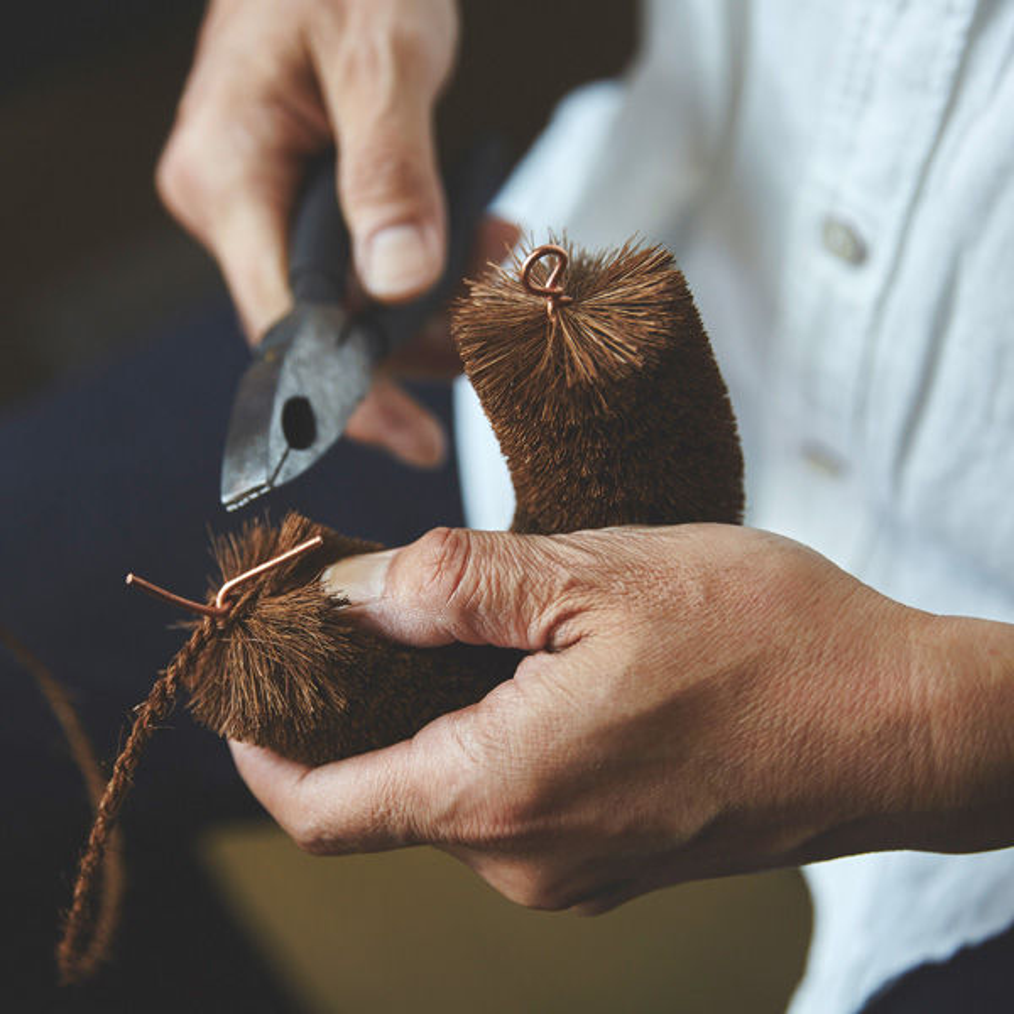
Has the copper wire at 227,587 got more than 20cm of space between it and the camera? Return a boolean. True
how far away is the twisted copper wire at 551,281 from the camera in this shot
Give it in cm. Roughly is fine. 36cm.
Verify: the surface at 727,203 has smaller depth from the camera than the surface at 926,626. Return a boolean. False
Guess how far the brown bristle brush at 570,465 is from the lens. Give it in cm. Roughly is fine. 38cm.
